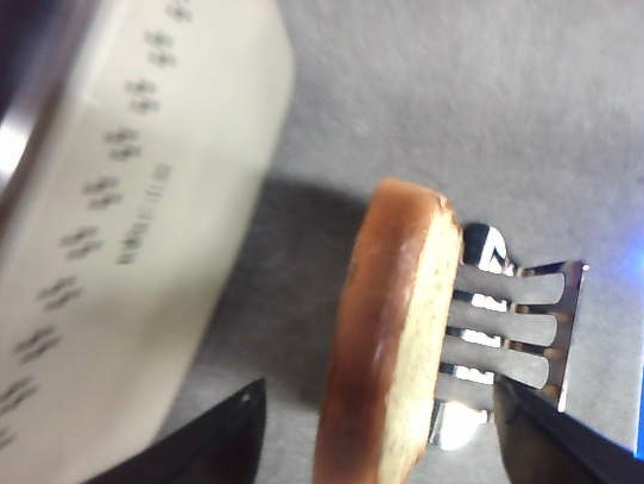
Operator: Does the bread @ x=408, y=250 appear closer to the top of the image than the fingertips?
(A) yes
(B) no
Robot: A
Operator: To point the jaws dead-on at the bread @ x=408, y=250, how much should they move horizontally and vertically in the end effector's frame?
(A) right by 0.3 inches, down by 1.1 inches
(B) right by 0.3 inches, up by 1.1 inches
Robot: B
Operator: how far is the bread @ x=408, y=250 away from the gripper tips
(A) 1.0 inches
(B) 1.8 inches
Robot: B
